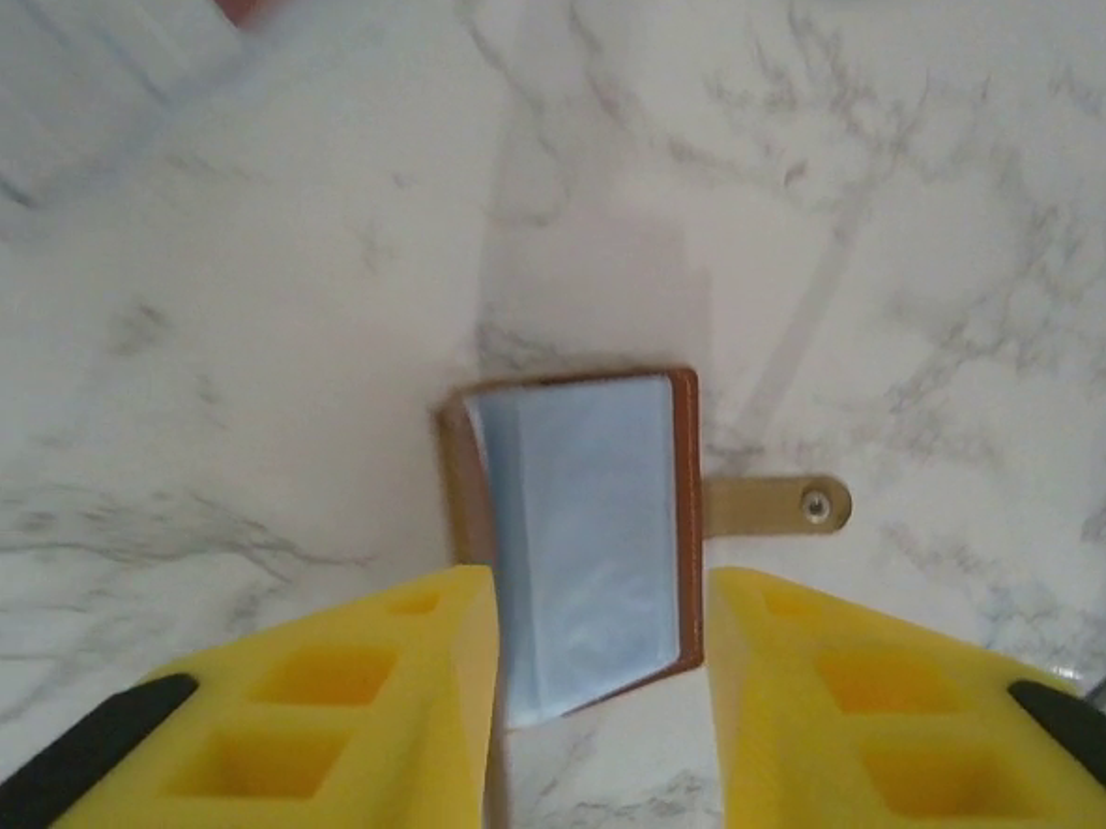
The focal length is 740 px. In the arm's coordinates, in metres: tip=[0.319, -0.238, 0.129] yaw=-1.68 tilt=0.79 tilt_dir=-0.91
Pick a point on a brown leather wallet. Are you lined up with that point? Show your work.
Brown leather wallet: at (760, 506)
Spot straight below the gripper: (342, 491)
Error right in the picture: about 0.149 m
Error up in the picture: about -0.017 m
Picture right, in the arm's axes = (cos(yaw), sin(yaw)) = (cos(-1.68), sin(-1.68)) = (-0.109, -0.994)
Picture up, in the arm's axes = (-sin(yaw), cos(yaw)) = (0.994, -0.109)
Move = error right * picture right + error up * picture up = 0.149 * (-0.109, -0.994) + (-0.017) * (0.994, -0.109) = (-0.033, -0.146) m
Goal = tip + move = (0.319, -0.238) + (-0.033, -0.146) = (0.286, -0.384) m
Distance to move = sqrt((-0.033)^2 + (-0.146)^2) = 0.150 m
Lined up (within 0.02 m)? 0.150 >= 0.02, so no
